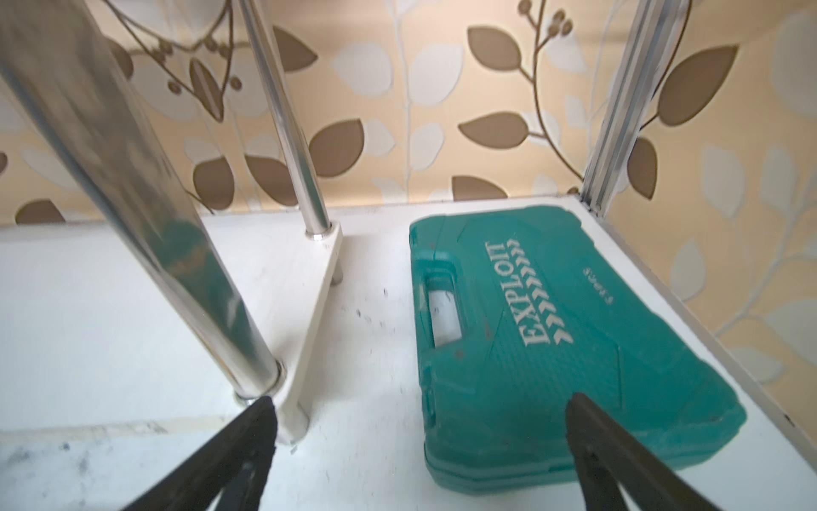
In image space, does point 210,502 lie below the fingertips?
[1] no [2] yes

[2]

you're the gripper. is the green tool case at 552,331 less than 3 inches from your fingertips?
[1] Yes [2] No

[2]

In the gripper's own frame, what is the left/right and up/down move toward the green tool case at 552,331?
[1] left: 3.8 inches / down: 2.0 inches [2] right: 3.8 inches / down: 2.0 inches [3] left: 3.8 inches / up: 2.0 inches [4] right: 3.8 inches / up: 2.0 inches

[2]

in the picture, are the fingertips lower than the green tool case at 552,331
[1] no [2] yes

[2]

